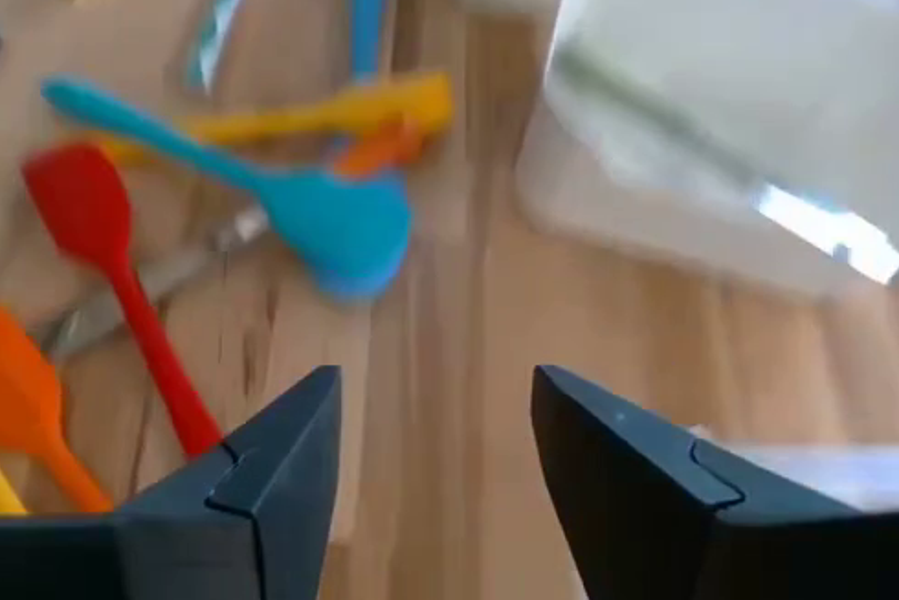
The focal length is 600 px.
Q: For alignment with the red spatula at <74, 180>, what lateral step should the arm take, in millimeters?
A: left 156
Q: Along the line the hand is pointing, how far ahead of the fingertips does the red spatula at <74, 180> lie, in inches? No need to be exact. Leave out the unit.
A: 7
